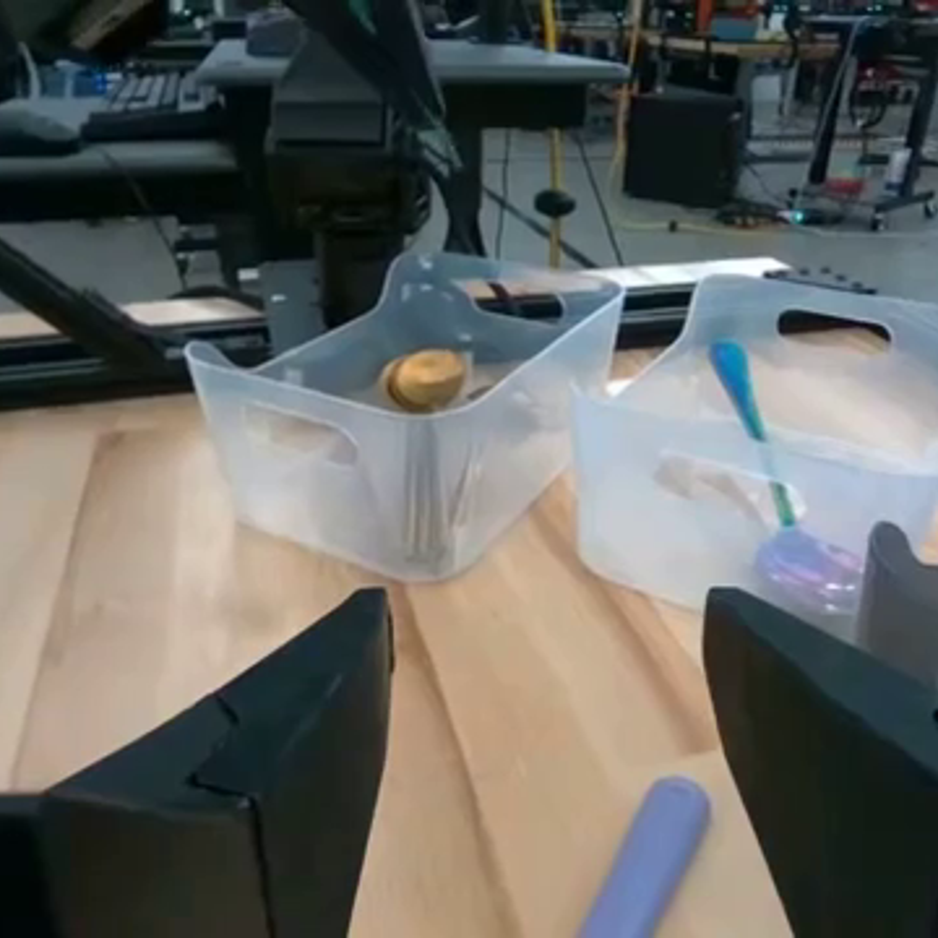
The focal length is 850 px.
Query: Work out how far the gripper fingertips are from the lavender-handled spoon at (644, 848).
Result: 6.2 inches
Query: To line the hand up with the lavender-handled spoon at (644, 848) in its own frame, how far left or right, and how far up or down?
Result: right 1.4 inches, down 5.0 inches
